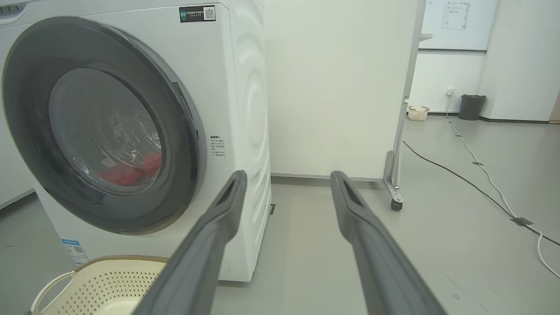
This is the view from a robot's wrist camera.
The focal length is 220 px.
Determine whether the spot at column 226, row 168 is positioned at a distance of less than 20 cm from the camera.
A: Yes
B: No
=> B
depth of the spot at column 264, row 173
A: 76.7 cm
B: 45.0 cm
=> A
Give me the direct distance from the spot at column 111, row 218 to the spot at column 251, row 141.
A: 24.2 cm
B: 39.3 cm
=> B
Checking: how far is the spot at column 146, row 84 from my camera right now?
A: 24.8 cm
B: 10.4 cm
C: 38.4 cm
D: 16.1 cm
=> C
